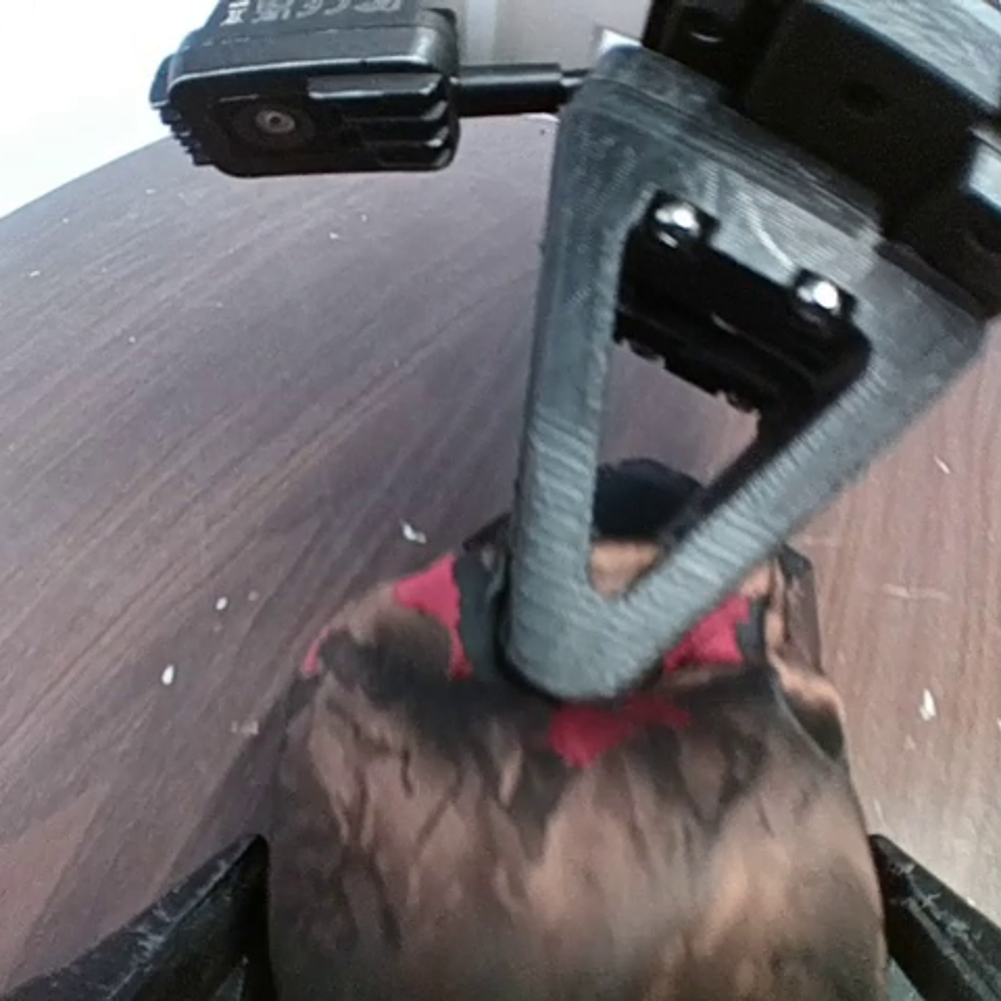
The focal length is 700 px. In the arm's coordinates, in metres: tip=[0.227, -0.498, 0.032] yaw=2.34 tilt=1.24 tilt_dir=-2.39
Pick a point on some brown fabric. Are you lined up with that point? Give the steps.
Brown fabric: pixel (455, 864)
Spot straight below the gripper: (560, 885)
Offset right in the image ≈ -0.013 m
Offset up in the image ≈ -0.007 m (as if seen from straight overhead; perspective puts the point's pixel above the landing spot)
Image right, in the arm's axes = (cos(yaw), sin(yaw)) = (cos(2.34), sin(2.34)) = (-0.696, 0.718)
Image up, in the arm's axes = (-sin(yaw), cos(yaw)) = (-0.718, -0.696)
Move = offset right × image right + offset up × image up = -0.013 × (-0.696, 0.718) + (-0.007) × (-0.718, -0.696) = (0.014, -0.004) m
New position = tip + move = (0.227, -0.498) + (0.014, -0.004) = (0.241, -0.502) m
Length of the move = √(0.014² + (-0.004)²) = 0.015 m
Lined up (within 0.02 m)? 0.015 < 0.02, so yes
